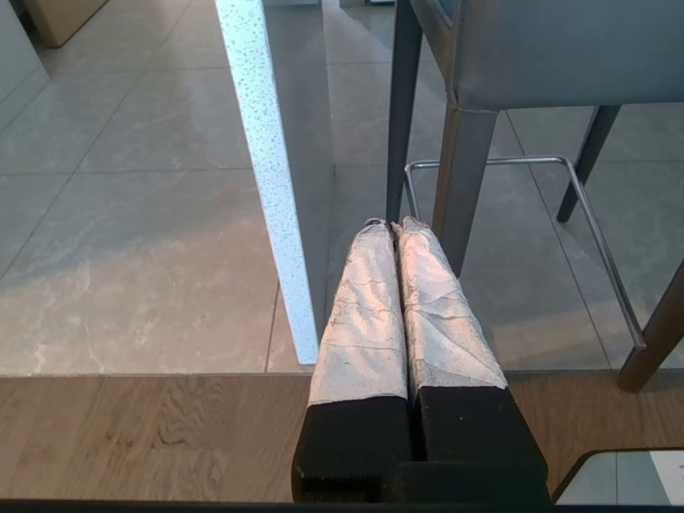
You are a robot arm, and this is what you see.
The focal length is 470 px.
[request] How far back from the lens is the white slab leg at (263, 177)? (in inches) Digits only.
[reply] 20.8
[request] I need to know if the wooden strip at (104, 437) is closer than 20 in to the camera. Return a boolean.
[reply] false
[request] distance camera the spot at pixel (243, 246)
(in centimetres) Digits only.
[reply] 103.8
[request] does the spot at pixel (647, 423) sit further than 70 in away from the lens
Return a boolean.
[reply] false
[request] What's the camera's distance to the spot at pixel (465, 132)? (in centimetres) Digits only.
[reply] 42.5
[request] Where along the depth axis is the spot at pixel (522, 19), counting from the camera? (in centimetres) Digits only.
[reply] 34.2
